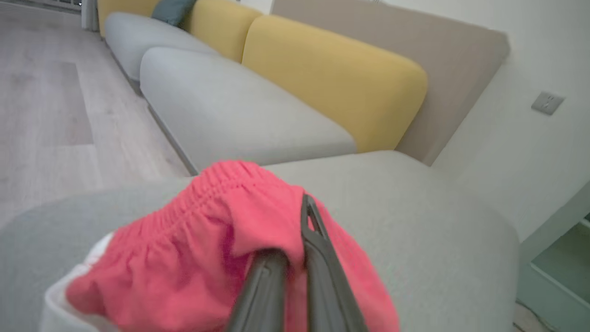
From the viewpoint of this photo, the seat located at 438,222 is fifty centimetres away.
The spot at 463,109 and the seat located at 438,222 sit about seventy-five centimetres from each other.
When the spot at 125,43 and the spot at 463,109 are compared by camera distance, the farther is the spot at 125,43.
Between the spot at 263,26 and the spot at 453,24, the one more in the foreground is the spot at 453,24.
